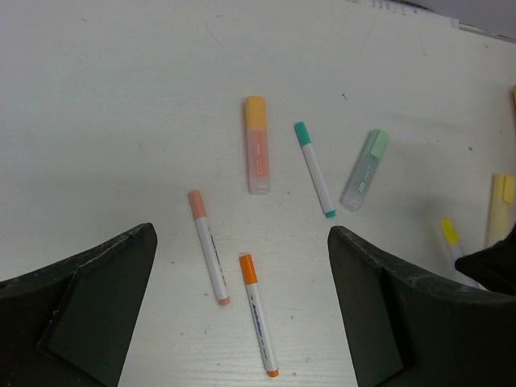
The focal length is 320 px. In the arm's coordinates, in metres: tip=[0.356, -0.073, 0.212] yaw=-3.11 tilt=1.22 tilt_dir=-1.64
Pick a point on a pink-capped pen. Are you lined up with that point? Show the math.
Pink-capped pen: at (208, 246)
Spot straight below the gripper: (199, 269)
Gap right in the picture: about 0.007 m
Gap up in the picture: about 0.023 m
Picture right, in the arm's axes = (cos(yaw), sin(yaw)) = (cos(-3.11), sin(-3.11)) = (-1.000, -0.032)
Picture up, in the arm's axes = (-sin(yaw), cos(yaw)) = (0.032, -1.000)
Move = gap right * picture right + gap up * picture up = 0.007 * (-1.000, -0.032) + 0.023 * (0.032, -1.000) = (-0.006, -0.023) m
Target = tip + move = (0.356, -0.073) + (-0.006, -0.023) = (0.350, -0.096) m
Length of the move = sqrt((-0.006)^2 + (-0.023)^2) = 0.024 m
Lined up (within 0.02 m)? 0.024 >= 0.02, so no
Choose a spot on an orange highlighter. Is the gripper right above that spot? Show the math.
Orange highlighter: at (255, 145)
Spot straight below the gripper: (199, 269)
Gap right in the picture: about 0.053 m
Gap up in the picture: about 0.138 m
Picture right, in the arm's axes = (cos(yaw), sin(yaw)) = (cos(-3.11), sin(-3.11)) = (-1.000, -0.032)
Picture up, in the arm's axes = (-sin(yaw), cos(yaw)) = (0.032, -1.000)
Move = gap right * picture right + gap up * picture up = 0.053 * (-1.000, -0.032) + 0.138 * (0.032, -1.000) = (-0.049, -0.140) m
Target = tip + move = (0.356, -0.073) + (-0.049, -0.140) = (0.307, -0.213) m
Length of the move = sqrt((-0.049)^2 + (-0.140)^2) = 0.148 m
Lined up (within 0.02 m)? 0.148 >= 0.02, so no
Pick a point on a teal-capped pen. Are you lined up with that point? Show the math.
Teal-capped pen: at (314, 169)
Spot straight below the gripper: (199, 269)
Gap right in the picture: about 0.128 m
Gap up in the picture: about 0.119 m
Picture right, in the arm's axes = (cos(yaw), sin(yaw)) = (cos(-3.11), sin(-3.11)) = (-1.000, -0.032)
Picture up, in the arm's axes = (-sin(yaw), cos(yaw)) = (0.032, -1.000)
Move = gap right * picture right + gap up * picture up = 0.128 * (-1.000, -0.032) + 0.119 * (0.032, -1.000) = (-0.124, -0.123) m
Target = tip + move = (0.356, -0.073) + (-0.124, -0.123) = (0.232, -0.196) m
Length of the move = sqrt((-0.124)^2 + (-0.123)^2) = 0.175 m
Lined up (within 0.02 m)? 0.175 >= 0.02, so no
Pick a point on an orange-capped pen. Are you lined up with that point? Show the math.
Orange-capped pen: at (258, 314)
Spot straight below the gripper: (199, 269)
Gap right in the picture: about 0.062 m
Gap up in the picture: about -0.044 m
Picture right, in the arm's axes = (cos(yaw), sin(yaw)) = (cos(-3.11), sin(-3.11)) = (-1.000, -0.032)
Picture up, in the arm's axes = (-sin(yaw), cos(yaw)) = (0.032, -1.000)
Move = gap right * picture right + gap up * picture up = 0.062 * (-1.000, -0.032) + (-0.044) * (0.032, -1.000) = (-0.063, 0.042) m
Target = tip + move = (0.356, -0.073) + (-0.063, 0.042) = (0.293, -0.031) m
Length of the move = sqrt((-0.063)^2 + 0.042^2) = 0.076 m
Lined up (within 0.02 m)? 0.076 >= 0.02, so no
